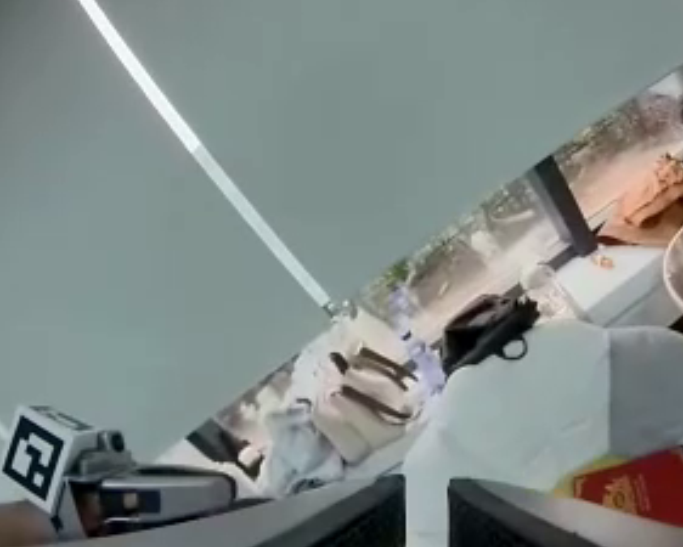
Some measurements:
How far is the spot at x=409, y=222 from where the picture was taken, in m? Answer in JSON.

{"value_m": 1.065}

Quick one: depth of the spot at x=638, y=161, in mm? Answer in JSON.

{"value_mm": 1106}

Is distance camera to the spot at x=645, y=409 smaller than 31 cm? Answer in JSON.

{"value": false}

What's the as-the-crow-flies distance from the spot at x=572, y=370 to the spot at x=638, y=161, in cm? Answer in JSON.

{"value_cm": 99.3}

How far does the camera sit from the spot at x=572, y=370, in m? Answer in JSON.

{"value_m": 0.707}

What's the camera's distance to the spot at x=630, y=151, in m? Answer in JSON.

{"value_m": 1.126}

